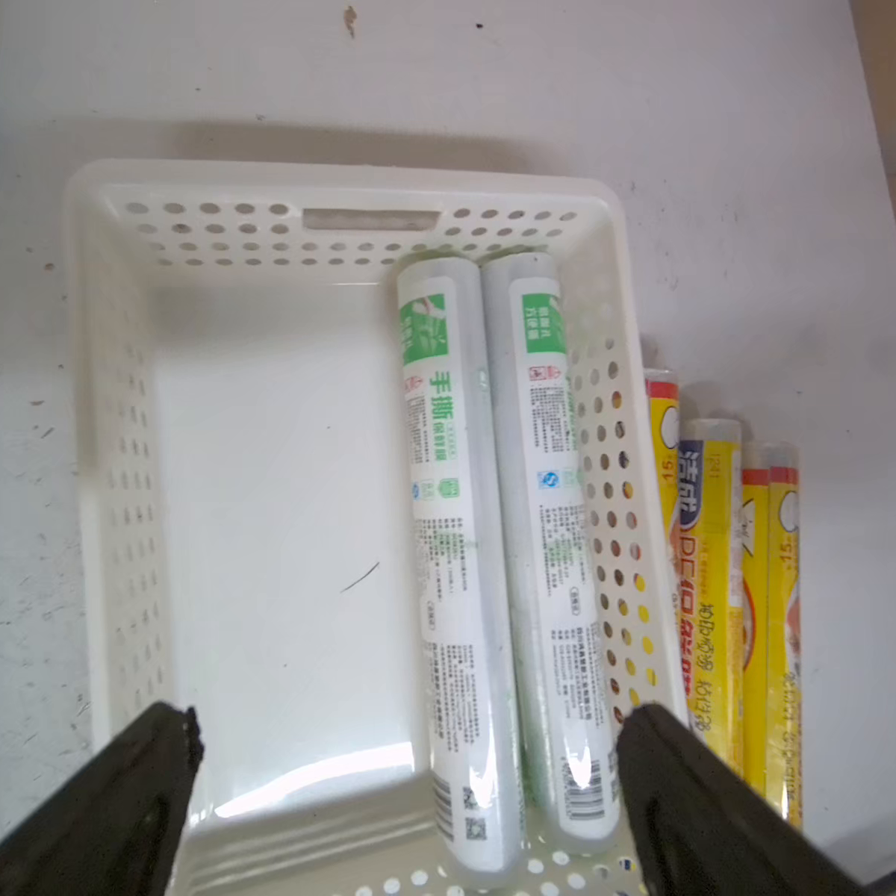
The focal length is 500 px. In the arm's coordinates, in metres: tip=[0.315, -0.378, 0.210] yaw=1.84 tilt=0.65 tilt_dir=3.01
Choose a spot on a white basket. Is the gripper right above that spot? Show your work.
White basket: at (238, 337)
Going straight down, the gripper lands at: (311, 583)
Offset right in the image ~ -0.043 m
Offset up in the image ~ 0.129 m
Image right, in the arm's axes = (cos(yaw), sin(yaw)) = (cos(1.84), sin(1.84)) = (-0.266, 0.964)
Image up, in the arm's axes = (-sin(yaw), cos(yaw)) = (-0.964, -0.266)
Move = offset right * image right + offset up * image up = -0.043 * (-0.266, 0.964) + 0.129 * (-0.964, -0.266) = (-0.113, -0.076) m
New position = tip + move = (0.315, -0.378) + (-0.113, -0.076) = (0.202, -0.454) m
Distance to move = sqrt((-0.113)**2 + (-0.076)**2) = 0.136 m
Lined up (within 0.02 m)? 0.136 >= 0.02, so no
